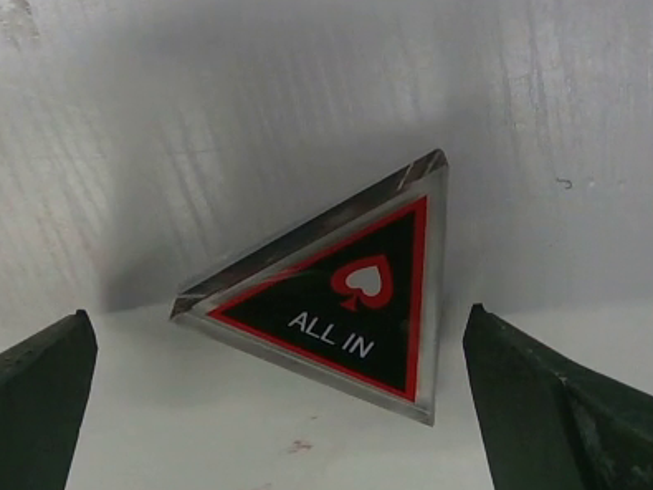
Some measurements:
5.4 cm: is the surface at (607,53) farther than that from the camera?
yes
